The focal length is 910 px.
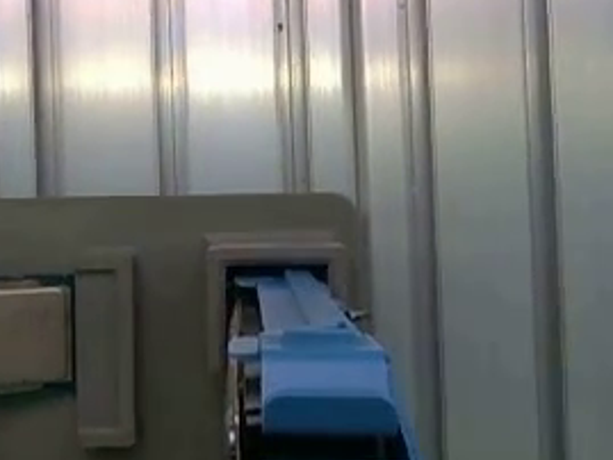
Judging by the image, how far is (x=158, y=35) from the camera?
293 mm

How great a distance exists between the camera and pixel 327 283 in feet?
0.832

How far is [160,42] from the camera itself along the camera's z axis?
0.293 meters

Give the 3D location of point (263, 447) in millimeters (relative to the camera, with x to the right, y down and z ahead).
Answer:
(-6, 29, 125)

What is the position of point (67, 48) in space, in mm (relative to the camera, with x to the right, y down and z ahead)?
(-78, -59, 287)

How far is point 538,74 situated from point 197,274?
13.0 centimetres

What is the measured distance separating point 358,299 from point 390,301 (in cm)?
1.1

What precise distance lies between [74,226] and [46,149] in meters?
0.029

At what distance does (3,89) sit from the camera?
11.28 inches

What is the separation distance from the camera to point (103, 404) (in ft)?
0.907

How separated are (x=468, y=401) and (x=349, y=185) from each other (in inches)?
3.15

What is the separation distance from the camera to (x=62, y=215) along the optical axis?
281 millimetres

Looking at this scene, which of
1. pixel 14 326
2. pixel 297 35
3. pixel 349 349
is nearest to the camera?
pixel 349 349

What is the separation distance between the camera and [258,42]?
292 mm

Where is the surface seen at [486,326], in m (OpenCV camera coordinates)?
(0.058, 0.031, 0.301)

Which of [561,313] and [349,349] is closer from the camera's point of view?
[349,349]

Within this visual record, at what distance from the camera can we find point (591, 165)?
0.302 metres

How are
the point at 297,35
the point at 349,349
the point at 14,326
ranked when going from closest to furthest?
1. the point at 349,349
2. the point at 14,326
3. the point at 297,35

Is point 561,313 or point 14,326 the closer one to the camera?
point 14,326

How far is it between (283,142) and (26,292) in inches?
3.69

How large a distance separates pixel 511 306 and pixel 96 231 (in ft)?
0.446

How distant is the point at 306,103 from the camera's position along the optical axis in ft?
0.967
